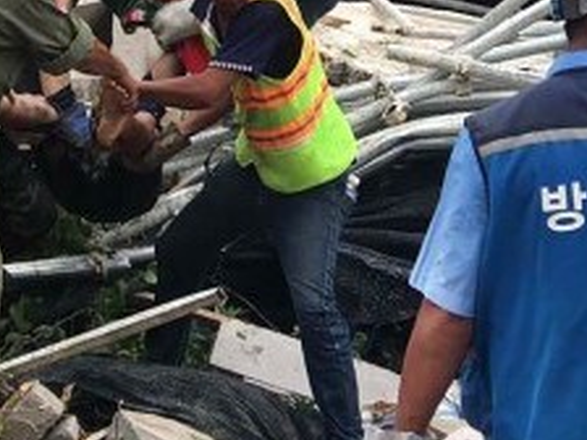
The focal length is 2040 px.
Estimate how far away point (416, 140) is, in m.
7.180
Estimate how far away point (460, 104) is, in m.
7.426
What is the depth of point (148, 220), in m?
7.008
